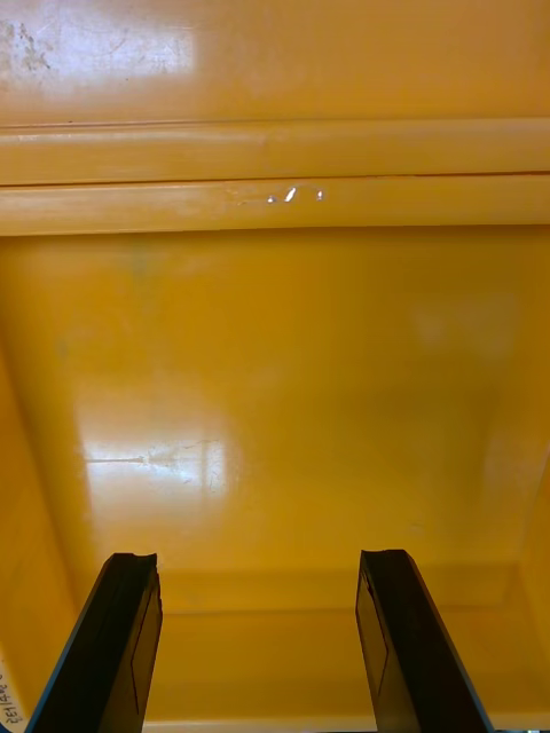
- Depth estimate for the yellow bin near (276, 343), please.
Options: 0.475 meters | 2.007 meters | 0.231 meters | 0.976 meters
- 0.231 meters
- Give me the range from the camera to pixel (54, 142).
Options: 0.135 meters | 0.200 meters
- 0.135 meters
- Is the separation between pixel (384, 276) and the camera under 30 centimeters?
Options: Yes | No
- Yes
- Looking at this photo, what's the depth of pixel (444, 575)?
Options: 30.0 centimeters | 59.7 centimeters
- 30.0 centimeters
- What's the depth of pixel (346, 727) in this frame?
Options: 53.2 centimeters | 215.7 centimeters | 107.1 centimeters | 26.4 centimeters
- 26.4 centimeters
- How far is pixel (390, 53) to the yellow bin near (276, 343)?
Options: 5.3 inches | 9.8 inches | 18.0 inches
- 5.3 inches
